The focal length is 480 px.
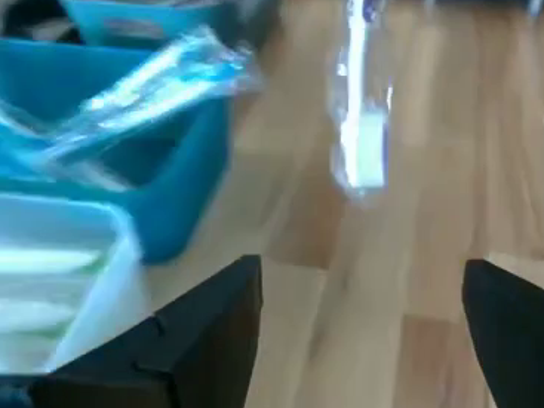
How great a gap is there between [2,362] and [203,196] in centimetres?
13.5

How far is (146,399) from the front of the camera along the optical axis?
53 mm

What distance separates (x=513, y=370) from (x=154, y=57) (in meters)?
0.30

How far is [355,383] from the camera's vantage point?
0.22m

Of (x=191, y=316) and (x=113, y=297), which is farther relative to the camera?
(x=113, y=297)

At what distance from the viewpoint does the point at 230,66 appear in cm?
28.3

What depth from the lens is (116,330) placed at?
8.70 inches

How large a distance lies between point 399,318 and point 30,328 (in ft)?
0.56

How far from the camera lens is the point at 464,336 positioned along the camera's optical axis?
232 mm

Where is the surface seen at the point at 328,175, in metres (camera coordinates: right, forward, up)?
(0.039, 0.323, 0.019)

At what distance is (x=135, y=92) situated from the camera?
0.30 meters

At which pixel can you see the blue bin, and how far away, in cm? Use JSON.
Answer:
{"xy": [178, 168], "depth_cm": 25.0}

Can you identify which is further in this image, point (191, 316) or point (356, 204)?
point (356, 204)

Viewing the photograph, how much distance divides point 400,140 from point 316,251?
11.7 cm

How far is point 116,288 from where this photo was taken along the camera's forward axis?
0.21m

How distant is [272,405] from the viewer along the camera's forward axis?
0.722 feet

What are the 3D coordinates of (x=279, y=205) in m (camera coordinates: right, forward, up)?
(0.006, 0.308, -0.001)

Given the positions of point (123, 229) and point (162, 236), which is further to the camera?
point (162, 236)
